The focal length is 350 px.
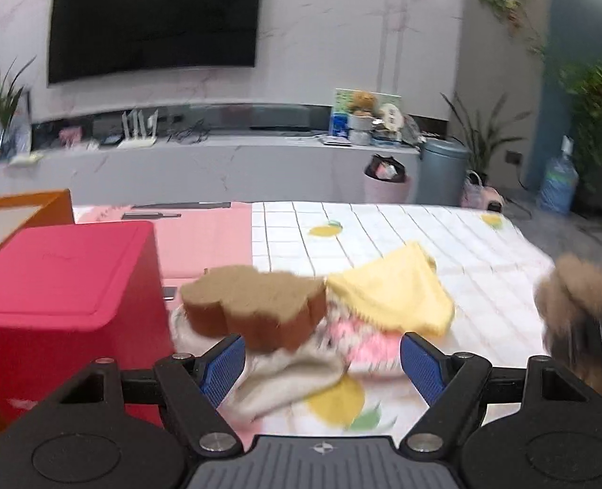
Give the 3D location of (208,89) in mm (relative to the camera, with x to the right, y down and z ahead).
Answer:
(-491, -814, 1693)

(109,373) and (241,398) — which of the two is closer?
(109,373)

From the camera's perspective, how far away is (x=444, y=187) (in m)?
1.603

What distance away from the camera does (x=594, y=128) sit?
1796 mm

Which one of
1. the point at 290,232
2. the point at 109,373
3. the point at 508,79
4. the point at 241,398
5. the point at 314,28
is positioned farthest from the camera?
the point at 508,79

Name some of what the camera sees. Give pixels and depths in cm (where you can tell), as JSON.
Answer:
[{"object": "red box", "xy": [51, 313], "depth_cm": 12.8}, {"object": "brown flower-shaped sponge", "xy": [252, 306], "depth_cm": 24.9}, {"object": "orange box", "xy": [9, 214]}, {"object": "cream cloth", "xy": [288, 382], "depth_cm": 24.2}, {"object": "yellow cloth", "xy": [397, 292], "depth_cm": 28.3}]

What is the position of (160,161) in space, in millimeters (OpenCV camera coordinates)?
(-680, -400, 1578)

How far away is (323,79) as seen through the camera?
1749mm

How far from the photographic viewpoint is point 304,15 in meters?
1.574

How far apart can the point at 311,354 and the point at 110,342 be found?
15.3 centimetres

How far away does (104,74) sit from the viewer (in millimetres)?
1473

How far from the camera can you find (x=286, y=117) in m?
1.828

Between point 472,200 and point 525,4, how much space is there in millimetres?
1515

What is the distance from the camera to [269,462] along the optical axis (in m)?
0.055

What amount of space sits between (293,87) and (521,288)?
5.464 feet

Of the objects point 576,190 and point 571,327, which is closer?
point 571,327

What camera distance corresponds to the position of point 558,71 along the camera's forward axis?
1.791m

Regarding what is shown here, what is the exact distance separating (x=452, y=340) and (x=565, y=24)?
2.777m
